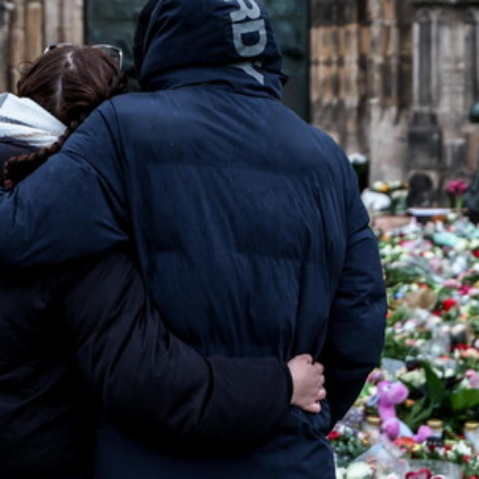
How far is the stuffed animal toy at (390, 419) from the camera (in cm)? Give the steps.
Opposite edges: (382, 381), (417, 442)
Physical size ~ 26.1 cm
Size in the image = sqrt((417 - 382)**2 + (442 - 381)**2) = 70 px
Focal length ~ 1380 px
Depth = focal length * physical size / size in the image = 1380 * 26.1 / 70 = 514.5 cm
